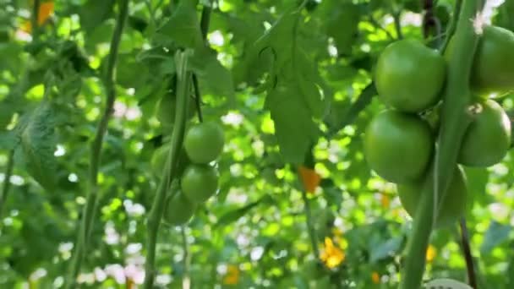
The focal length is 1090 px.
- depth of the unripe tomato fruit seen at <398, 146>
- 97 centimetres from the camera.
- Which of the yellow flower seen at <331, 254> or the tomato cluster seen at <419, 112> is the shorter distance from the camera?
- The tomato cluster is closest.
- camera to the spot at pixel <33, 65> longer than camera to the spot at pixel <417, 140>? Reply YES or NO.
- YES.
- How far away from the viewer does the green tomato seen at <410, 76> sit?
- The camera is 98 centimetres from the green tomato seen at <410, 76>.
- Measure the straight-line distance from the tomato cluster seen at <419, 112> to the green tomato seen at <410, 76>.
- About 5 centimetres apart.
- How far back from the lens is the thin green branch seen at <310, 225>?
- 212 centimetres from the camera.
